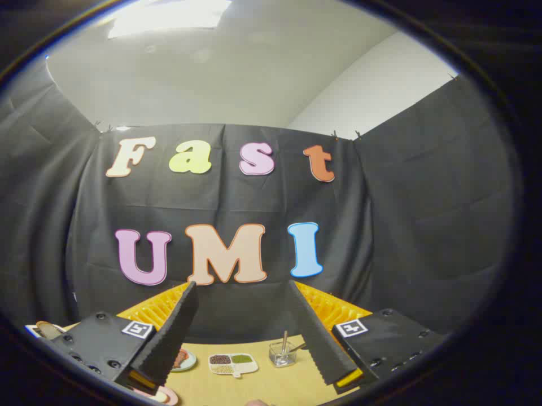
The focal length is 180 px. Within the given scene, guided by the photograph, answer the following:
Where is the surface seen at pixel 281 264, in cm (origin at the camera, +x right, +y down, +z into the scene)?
(4.7, 28.0, 70.5)

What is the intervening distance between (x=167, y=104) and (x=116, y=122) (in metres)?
0.61

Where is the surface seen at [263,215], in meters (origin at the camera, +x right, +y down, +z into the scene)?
(-0.028, 0.056, 0.743)

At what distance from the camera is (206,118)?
4.898 feet

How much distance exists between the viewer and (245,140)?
0.85 metres

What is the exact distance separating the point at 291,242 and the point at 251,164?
424mm

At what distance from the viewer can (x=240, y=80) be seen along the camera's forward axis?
3.649 feet

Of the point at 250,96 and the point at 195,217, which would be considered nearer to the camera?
the point at 195,217

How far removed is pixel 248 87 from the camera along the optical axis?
1203 millimetres

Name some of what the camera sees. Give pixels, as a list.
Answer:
- counter [244, 389]
- small clear glass [282, 354]
- small white divided dish [234, 364]
- small round plate [183, 360]

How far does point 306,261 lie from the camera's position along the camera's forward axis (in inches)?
28.18

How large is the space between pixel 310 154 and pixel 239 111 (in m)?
1.01

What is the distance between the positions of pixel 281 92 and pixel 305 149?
2.758 ft

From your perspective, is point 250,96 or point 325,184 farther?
point 250,96

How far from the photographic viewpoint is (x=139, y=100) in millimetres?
1026

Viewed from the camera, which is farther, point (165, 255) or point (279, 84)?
point (279, 84)

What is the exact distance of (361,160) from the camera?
890mm

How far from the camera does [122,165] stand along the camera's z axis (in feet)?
2.23
